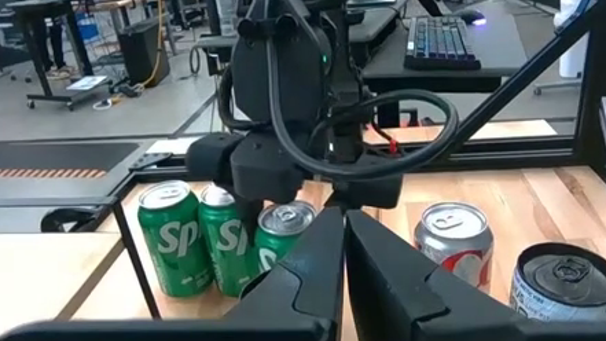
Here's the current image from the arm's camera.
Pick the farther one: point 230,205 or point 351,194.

Point 230,205, by depth.

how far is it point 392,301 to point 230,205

Roughly 0.38 m.

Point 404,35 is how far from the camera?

It's 1.21 m away.

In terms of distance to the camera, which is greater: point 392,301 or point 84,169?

That would be point 84,169.

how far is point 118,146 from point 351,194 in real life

Somewhere around 3.03 m.

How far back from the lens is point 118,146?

3.08 m from the camera.

